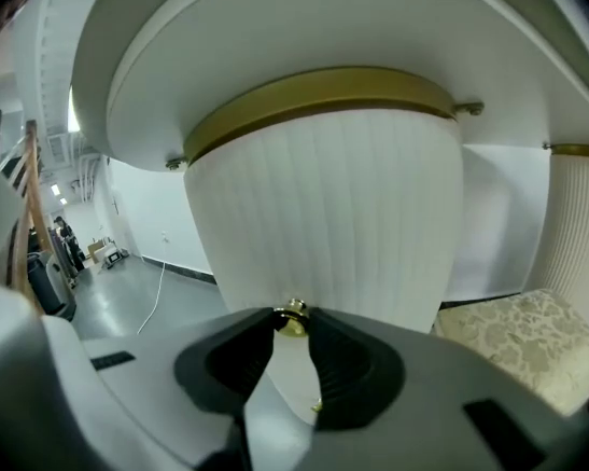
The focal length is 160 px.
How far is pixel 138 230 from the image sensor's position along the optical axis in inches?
61.99

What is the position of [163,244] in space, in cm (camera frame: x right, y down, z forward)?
(-131.9, 9.8, 135.8)

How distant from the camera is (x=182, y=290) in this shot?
3.632 feet

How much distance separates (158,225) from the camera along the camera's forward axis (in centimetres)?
127.2

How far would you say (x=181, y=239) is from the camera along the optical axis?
1.17 meters

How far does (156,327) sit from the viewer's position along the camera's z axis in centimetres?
75.4

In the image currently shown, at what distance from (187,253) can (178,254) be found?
0.20 meters

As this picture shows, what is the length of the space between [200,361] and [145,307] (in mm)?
1477

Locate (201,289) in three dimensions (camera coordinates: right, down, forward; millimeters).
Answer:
(-704, 418, 1107)

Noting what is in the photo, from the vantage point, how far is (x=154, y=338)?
63.2 cm

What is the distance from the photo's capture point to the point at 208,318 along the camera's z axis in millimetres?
835

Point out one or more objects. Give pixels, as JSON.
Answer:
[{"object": "drawer", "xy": [326, 212]}]

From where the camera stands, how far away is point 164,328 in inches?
29.52

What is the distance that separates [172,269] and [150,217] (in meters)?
0.59

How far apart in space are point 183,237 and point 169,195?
1.140 feet
